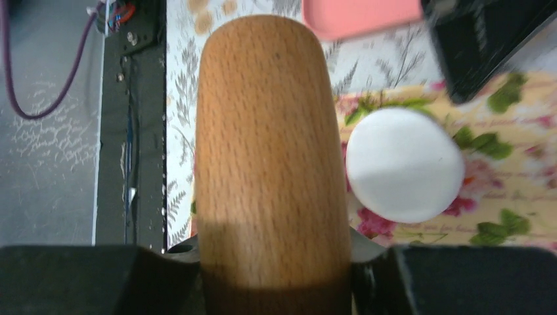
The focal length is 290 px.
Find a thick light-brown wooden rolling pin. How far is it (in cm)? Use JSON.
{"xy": [273, 216], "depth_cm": 5.1}
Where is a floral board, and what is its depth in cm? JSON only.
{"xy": [502, 211], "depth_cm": 18.7}
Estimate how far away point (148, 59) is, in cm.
37.6
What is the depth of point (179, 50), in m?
0.353
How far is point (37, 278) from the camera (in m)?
0.032
